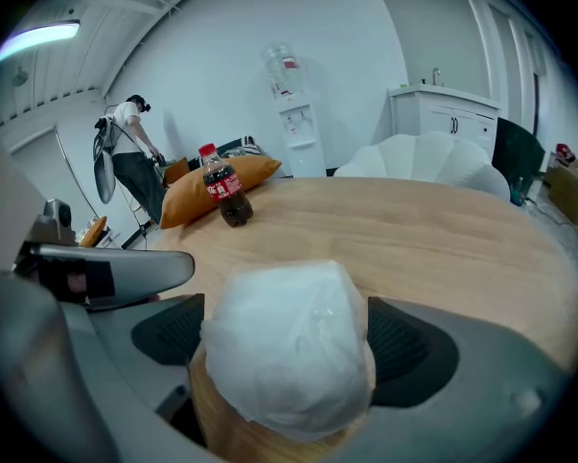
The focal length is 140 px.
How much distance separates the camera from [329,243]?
7.35 inches

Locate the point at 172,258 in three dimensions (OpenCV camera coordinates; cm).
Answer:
(-8.9, 2.1, 9.2)

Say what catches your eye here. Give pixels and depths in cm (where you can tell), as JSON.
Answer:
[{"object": "small cola bottle", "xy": [226, 198], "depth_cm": 23.3}, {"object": "white plastic-wrapped packet", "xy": [290, 344]}, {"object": "person", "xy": [133, 149]}]

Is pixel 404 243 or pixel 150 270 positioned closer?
pixel 150 270

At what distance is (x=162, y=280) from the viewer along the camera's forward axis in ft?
0.28

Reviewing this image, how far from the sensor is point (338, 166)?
140.3 centimetres

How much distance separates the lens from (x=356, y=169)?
0.76 m

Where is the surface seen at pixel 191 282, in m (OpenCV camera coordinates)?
(-0.150, 0.079, 0.191)

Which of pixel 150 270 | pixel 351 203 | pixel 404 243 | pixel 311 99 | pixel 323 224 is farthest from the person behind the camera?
pixel 311 99

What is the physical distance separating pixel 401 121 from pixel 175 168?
97.14 inches

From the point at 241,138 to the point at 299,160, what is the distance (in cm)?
73.4

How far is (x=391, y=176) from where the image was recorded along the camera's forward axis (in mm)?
721

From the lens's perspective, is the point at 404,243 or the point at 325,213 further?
the point at 325,213

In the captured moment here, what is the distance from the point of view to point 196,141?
4.571 ft

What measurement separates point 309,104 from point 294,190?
0.98 meters

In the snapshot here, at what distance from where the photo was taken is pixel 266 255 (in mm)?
200

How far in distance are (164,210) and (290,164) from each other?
42.69 inches

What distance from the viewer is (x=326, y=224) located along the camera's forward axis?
21.7cm
